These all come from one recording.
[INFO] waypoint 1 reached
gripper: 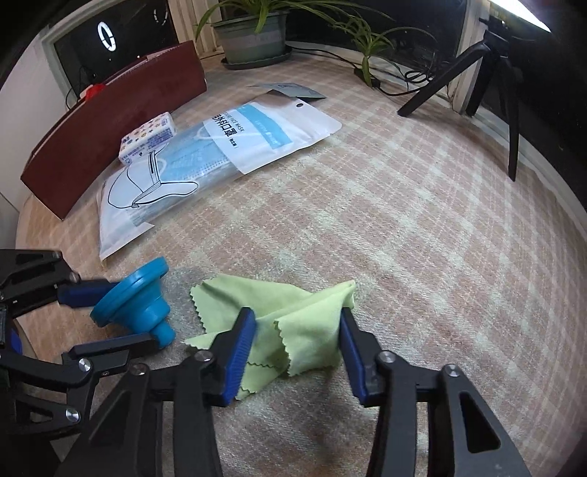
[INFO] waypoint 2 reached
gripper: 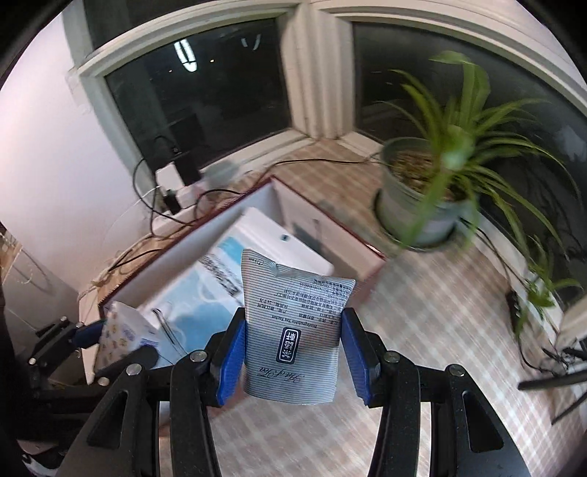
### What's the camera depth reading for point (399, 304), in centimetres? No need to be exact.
28 cm

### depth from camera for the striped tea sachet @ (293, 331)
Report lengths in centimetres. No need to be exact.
11 cm

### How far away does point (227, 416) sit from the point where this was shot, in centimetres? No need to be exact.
22 cm

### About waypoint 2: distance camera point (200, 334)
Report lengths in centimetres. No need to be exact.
19 cm

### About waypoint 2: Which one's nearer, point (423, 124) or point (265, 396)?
point (265, 396)

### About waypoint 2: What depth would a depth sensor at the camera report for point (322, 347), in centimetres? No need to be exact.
11 cm

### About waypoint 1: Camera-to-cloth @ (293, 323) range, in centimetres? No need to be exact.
10 cm

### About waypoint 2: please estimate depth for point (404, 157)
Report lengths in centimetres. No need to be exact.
30 cm

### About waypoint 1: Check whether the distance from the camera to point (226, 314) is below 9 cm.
no

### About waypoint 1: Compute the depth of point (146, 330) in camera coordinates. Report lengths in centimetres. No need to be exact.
10 cm

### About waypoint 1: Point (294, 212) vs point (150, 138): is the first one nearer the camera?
yes

